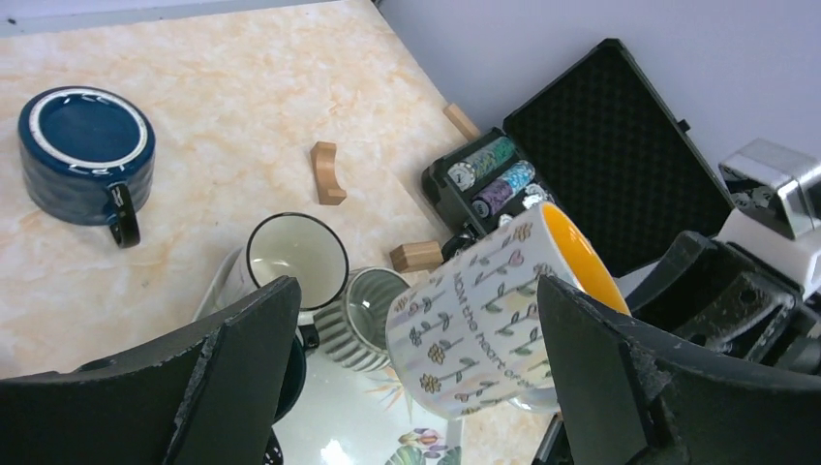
Question: If someone crossed the handle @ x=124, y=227 over to the gripper's opposite side, would it move left or right as seen by the camera?
Answer: Right

Question: Where would you grab the dark blue mug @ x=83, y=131, its right or left side, to pull it out toward the nearest side edge of the image?
Answer: Left

Question: If the image were displayed upside down on a monitor, which of the dark blue mug or the handle would a viewer see further up the screen?
Answer: The handle

